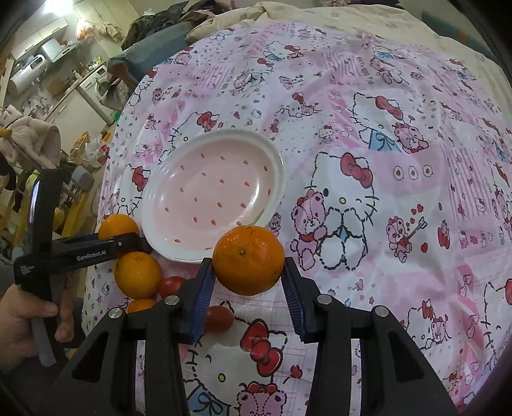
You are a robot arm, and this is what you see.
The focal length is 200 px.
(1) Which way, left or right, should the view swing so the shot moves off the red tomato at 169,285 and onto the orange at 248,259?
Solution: right
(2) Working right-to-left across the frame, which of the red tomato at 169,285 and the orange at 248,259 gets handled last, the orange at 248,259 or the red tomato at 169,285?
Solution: the red tomato
